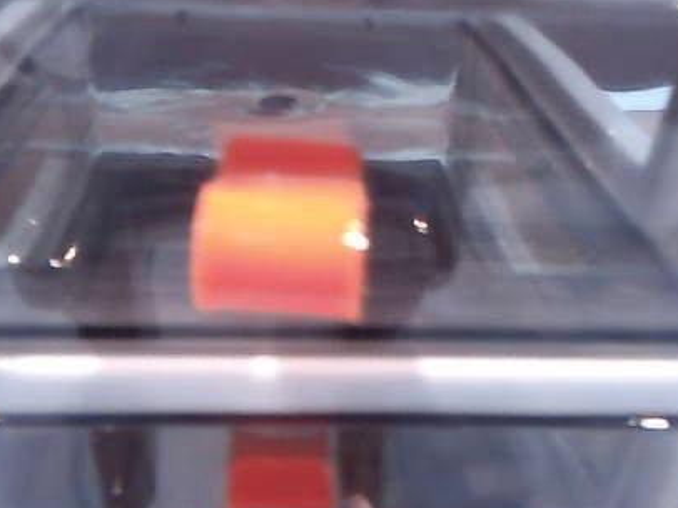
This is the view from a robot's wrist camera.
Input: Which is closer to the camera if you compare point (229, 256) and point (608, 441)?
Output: Point (229, 256)
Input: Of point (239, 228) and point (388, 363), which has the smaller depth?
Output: Point (239, 228)
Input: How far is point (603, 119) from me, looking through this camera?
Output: 103 mm
